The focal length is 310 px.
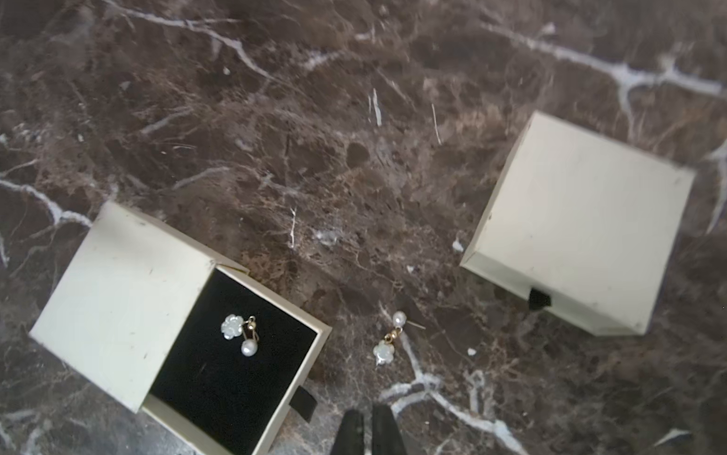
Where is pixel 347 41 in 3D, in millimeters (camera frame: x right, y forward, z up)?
(-11, 238, 126)

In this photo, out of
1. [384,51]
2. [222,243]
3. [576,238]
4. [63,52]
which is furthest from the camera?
[63,52]

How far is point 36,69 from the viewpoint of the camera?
269 millimetres

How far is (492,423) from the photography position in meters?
0.161

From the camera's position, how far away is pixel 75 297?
16.9cm

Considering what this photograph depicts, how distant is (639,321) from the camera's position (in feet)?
0.436

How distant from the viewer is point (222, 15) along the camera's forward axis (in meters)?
0.260

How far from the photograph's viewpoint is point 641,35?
21.1cm

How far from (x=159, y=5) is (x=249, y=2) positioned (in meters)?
0.079

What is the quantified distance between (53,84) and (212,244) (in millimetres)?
199

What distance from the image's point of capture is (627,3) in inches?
8.61

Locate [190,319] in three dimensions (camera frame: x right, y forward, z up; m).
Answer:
(-0.094, 0.170, -0.047)

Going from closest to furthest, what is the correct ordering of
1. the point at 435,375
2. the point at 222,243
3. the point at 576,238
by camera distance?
the point at 576,238, the point at 435,375, the point at 222,243

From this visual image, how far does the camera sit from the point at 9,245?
228 mm

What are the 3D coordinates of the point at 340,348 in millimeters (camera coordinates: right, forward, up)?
(-13, 181, -67)

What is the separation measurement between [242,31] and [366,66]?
0.341ft

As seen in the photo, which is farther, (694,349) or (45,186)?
(45,186)

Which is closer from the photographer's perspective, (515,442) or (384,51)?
(515,442)

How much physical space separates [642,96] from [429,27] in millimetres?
144

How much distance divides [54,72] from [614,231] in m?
0.406

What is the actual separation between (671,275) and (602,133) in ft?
0.282

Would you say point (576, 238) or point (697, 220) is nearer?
point (576, 238)

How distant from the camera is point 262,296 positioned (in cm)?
17.1
